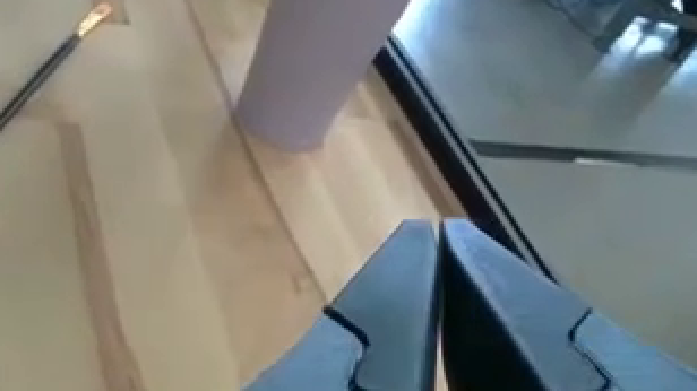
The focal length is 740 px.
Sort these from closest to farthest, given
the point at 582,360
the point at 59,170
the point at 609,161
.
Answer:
the point at 582,360 < the point at 59,170 < the point at 609,161

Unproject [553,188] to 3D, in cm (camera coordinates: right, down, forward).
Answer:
(63.5, -2.4, 224.9)

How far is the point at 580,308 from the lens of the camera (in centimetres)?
7.6

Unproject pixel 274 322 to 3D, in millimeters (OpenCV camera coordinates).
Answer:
(-33, 58, 351)

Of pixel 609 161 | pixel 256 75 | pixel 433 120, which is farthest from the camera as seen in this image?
pixel 609 161

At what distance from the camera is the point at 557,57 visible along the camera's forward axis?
3031mm

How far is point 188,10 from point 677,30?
363.9cm

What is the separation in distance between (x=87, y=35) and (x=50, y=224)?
158mm

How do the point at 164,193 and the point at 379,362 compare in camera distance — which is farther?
the point at 164,193

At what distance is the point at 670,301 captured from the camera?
2.06 metres

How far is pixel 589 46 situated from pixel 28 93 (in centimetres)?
320.5

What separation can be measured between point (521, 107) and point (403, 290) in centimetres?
257.9

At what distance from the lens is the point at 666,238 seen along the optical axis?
230.4 cm

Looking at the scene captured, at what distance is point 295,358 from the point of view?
0.222 feet

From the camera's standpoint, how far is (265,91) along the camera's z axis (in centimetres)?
42.9

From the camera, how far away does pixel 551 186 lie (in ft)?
7.42

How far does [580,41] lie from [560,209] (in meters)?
1.39

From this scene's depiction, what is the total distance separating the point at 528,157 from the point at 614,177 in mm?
354

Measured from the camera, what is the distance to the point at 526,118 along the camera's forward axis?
2.52 metres

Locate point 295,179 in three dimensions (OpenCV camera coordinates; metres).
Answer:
(-0.030, -0.010, 0.431)

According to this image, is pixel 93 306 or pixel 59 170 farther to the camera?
pixel 59 170

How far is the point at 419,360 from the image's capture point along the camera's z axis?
6.6 centimetres

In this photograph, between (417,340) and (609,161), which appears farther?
(609,161)
